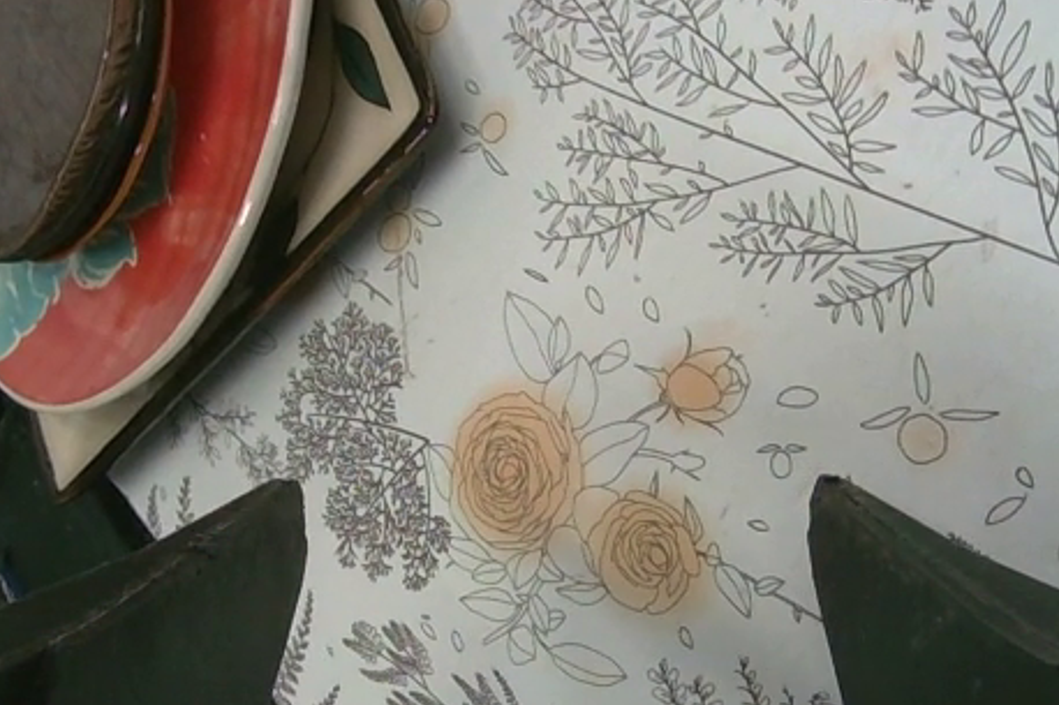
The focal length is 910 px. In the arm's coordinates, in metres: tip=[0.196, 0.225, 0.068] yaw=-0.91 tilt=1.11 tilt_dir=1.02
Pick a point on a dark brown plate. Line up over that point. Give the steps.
Dark brown plate: at (26, 5)
Spot straight below the gripper: (708, 500)
Gap right in the picture ≈ -0.209 m
Gap up in the picture ≈ 0.156 m
Picture right, in the arm's axes = (cos(yaw), sin(yaw)) = (cos(-0.91), sin(-0.91)) = (0.614, -0.790)
Picture up, in the arm's axes = (-sin(yaw), cos(yaw)) = (0.790, 0.614)
Move = gap right × picture right + gap up × picture up = -0.209 × (0.614, -0.790) + 0.156 × (0.790, 0.614) = (-0.005, 0.261) m
New position = tip + move = (0.196, 0.225) + (-0.005, 0.261) = (0.191, 0.486) m
Length of the move = √((-0.005)² + 0.261²) = 0.261 m
Lined up already (within 0.02 m)? 0.261 ≥ 0.02, so no
